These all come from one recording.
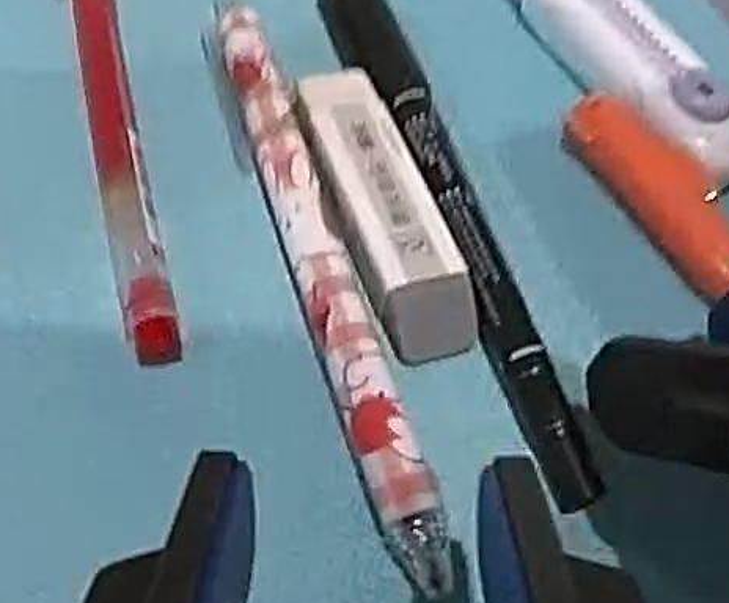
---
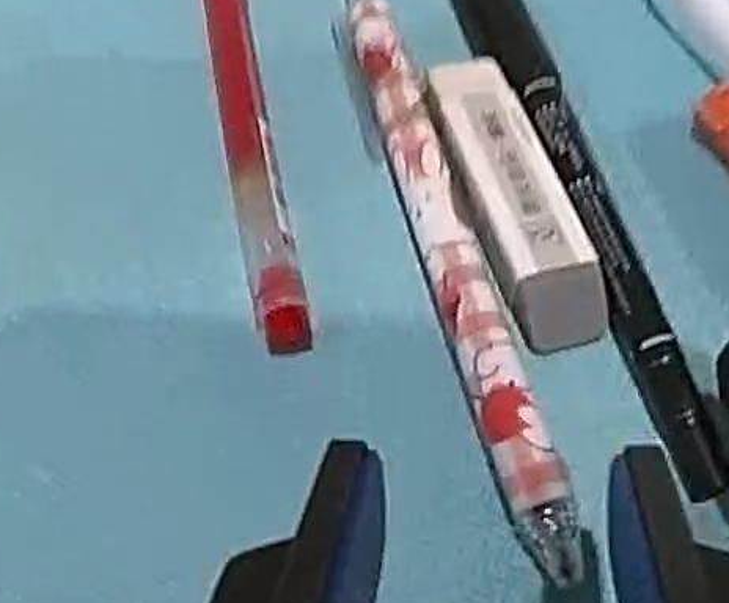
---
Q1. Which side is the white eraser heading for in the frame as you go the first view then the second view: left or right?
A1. right

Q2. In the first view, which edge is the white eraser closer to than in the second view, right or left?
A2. left

